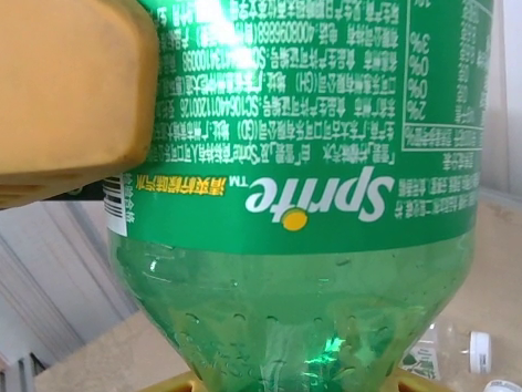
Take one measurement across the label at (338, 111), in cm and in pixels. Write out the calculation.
Real size ≈ 4.1 cm
Edges: (156, 111), (483, 111)
Size in pixels = 483 − 156 = 327 px
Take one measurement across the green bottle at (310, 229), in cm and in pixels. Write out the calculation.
Real size ≈ 5.1 cm
Edges: (109, 219), (472, 237)
Size in pixels = √((472 − 109)² + (237 − 219)²) = 363 px
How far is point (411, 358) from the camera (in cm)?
44.3
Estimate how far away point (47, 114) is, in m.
0.049
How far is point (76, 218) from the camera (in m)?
0.695
